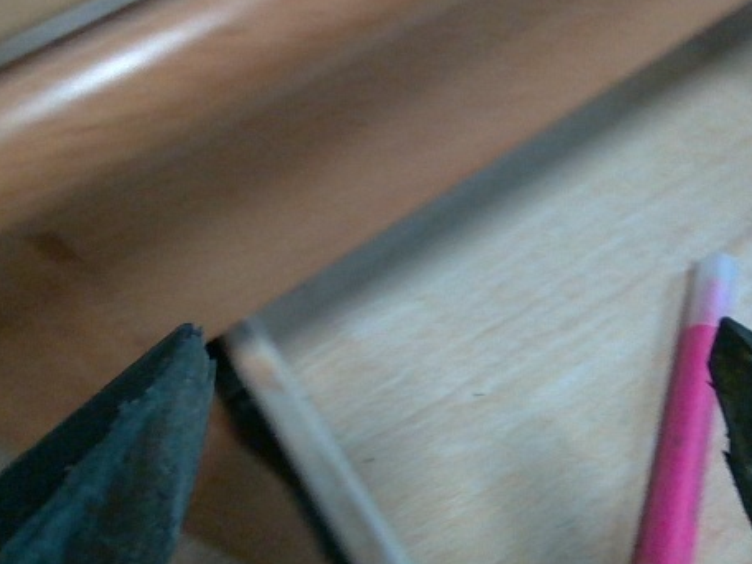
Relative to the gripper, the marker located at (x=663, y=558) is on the right.
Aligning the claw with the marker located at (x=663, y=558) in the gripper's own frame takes 8 cm right and 12 cm down.
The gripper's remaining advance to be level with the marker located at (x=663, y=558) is 5 cm.
